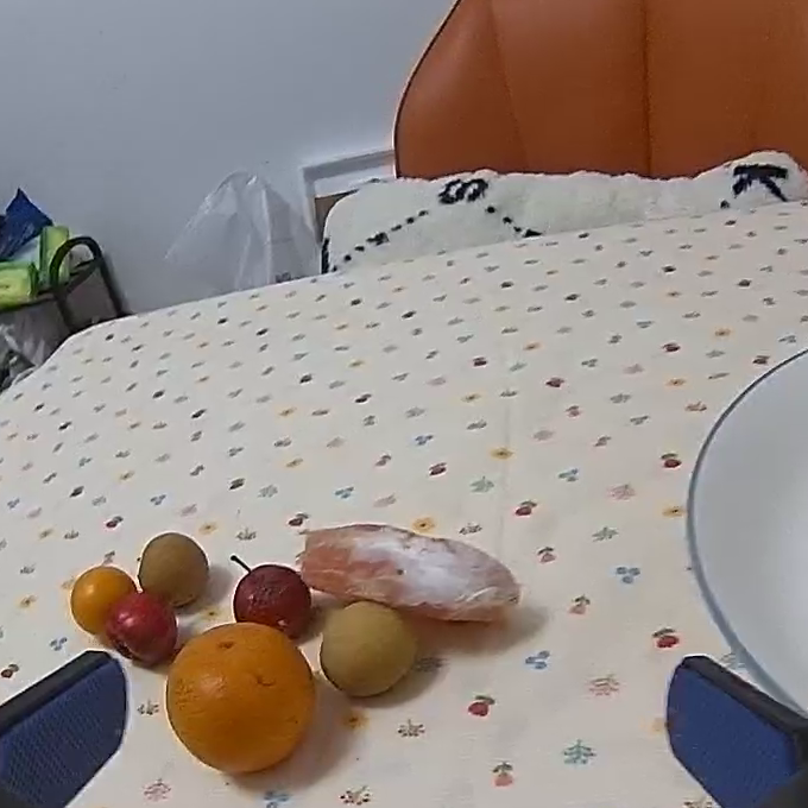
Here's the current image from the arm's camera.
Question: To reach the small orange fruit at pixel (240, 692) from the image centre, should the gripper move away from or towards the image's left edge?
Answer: towards

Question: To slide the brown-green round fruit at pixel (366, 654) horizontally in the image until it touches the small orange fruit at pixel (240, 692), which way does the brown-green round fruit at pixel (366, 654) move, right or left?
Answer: left

